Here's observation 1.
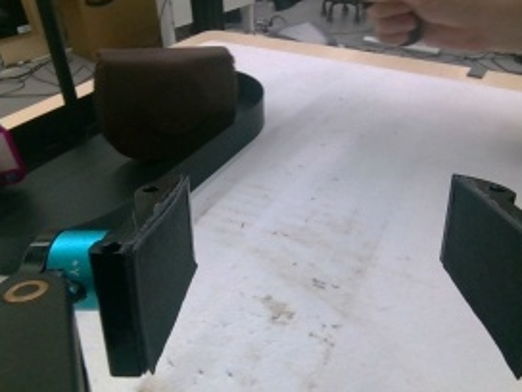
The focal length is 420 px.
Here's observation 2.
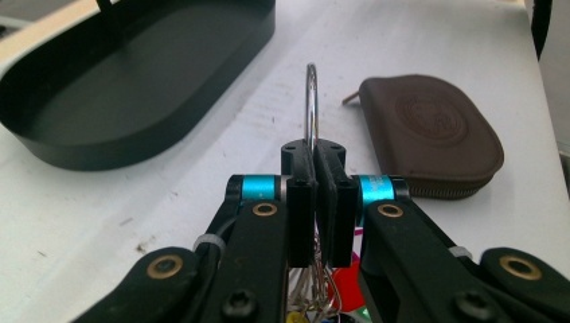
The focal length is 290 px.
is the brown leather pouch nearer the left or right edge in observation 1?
Left
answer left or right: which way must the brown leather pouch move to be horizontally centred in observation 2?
Left
